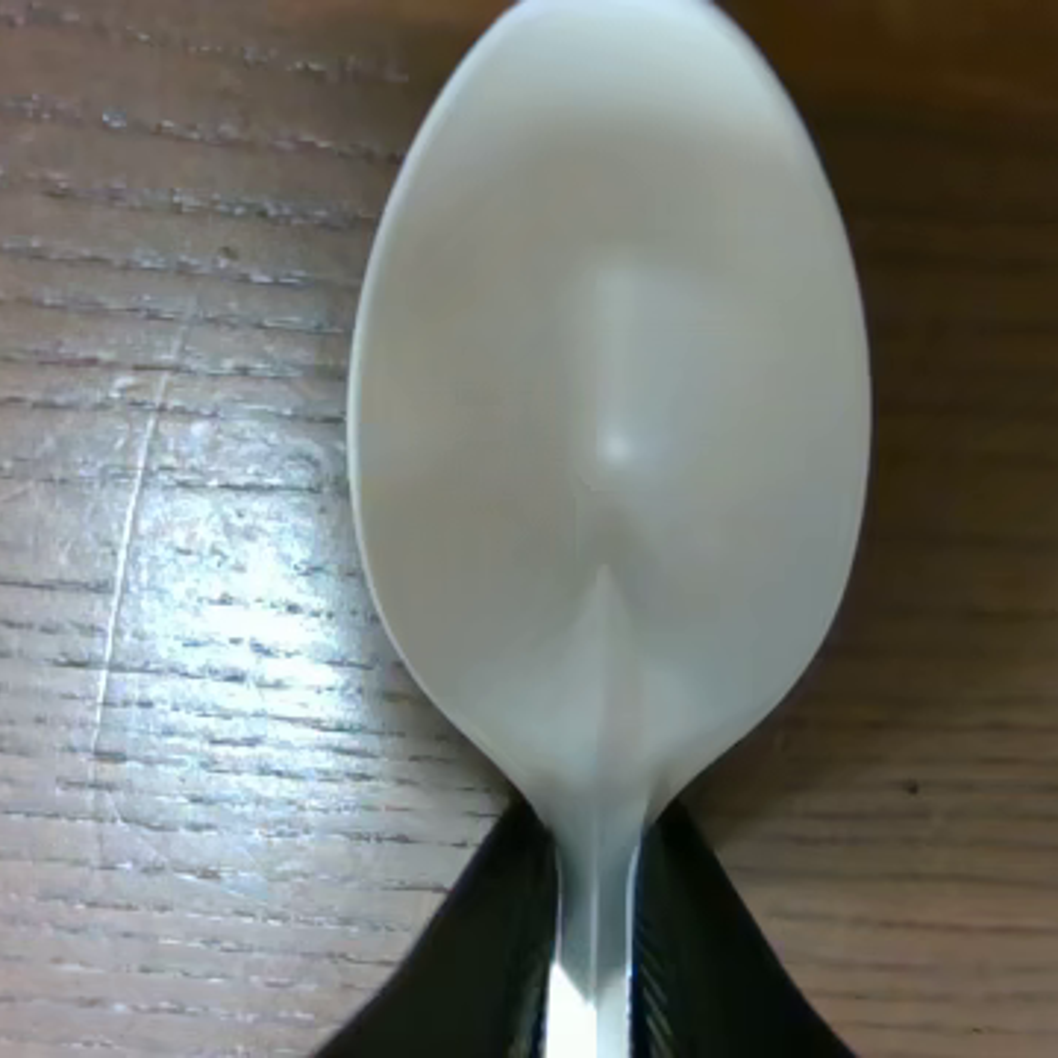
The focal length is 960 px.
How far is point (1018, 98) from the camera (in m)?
0.069
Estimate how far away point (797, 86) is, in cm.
6.9
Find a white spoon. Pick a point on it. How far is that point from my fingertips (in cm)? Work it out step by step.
Where the fingertips would meet: at (586, 875), depth ≈ 9.5 cm
White spoon: at (612, 380), depth ≈ 7.6 cm
Ahead = object depth - fingertip depth = 7.6 - 9.5 = -1.9 cm
Right of the fingertips ≈ 0.2 cm
Down from the fingertips ≈ -4.6 cm
Distance = √(ahead² + right² + down²) = √((-1.9)² + 0.2² + (-4.6)²) = 5.0 cm
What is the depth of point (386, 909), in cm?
10.1
